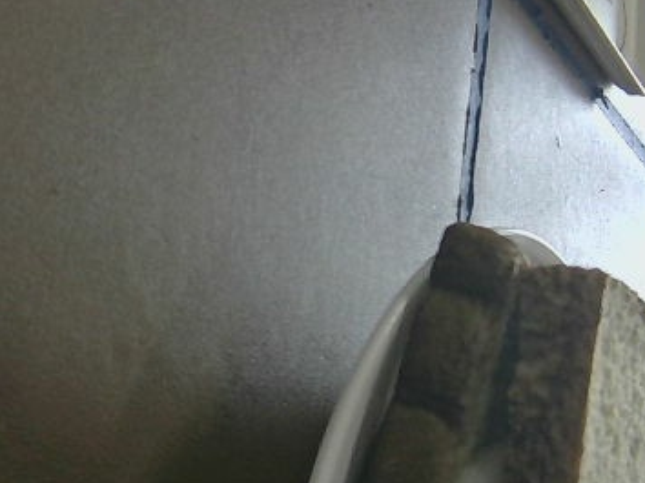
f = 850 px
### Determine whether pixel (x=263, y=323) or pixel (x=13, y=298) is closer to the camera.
Pixel (x=13, y=298)

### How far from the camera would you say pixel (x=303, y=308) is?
Roughly 201 mm

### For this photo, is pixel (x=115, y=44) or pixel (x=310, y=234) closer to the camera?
Pixel (x=115, y=44)

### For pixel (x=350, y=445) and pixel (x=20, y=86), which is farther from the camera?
Pixel (x=350, y=445)

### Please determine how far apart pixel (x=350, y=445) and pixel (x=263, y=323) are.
Roughly 36 mm

